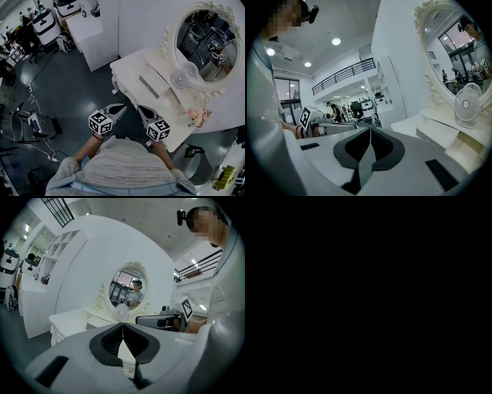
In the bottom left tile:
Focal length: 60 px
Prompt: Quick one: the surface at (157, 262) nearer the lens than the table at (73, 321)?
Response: Nope

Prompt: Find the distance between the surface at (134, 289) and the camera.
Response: The depth is 723mm.

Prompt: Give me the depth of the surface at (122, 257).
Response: Depth: 721mm.

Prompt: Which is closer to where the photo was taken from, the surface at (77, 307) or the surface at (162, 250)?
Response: The surface at (77, 307) is closer.

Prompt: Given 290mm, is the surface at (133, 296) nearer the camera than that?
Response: Nope

